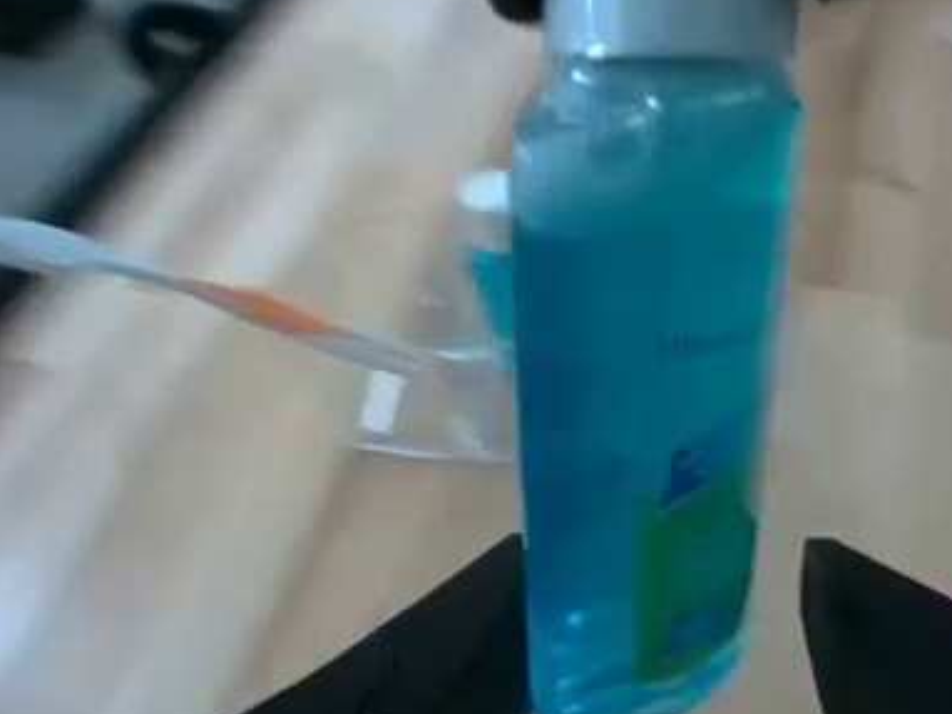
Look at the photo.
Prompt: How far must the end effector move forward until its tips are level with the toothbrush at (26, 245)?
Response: Approx. 4.9 inches.

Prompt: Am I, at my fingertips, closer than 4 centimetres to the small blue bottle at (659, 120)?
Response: No.

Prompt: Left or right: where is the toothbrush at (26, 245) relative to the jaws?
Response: Left.

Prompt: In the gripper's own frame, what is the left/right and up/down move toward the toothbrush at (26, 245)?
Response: 6.6 inches left / 1.1 inches up.

